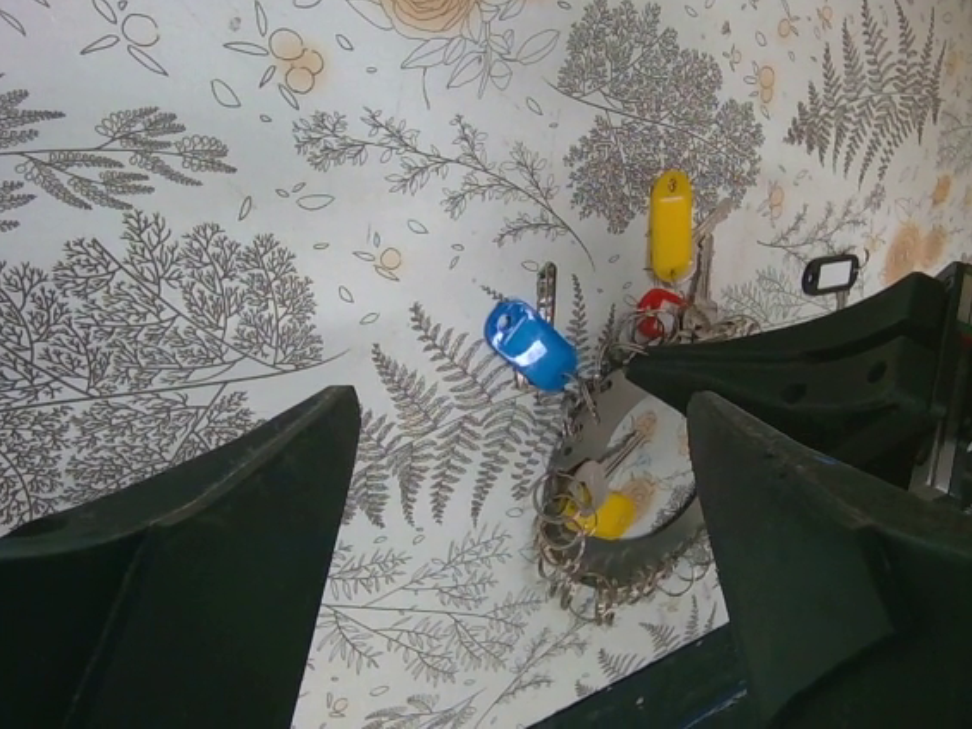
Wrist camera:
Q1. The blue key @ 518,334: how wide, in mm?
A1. roughly 21 mm

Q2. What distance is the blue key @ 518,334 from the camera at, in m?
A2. Looks like 0.258 m.

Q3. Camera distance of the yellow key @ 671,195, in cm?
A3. 29.2 cm, roughly.

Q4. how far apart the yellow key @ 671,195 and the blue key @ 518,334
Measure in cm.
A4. Roughly 9.5 cm in a straight line.

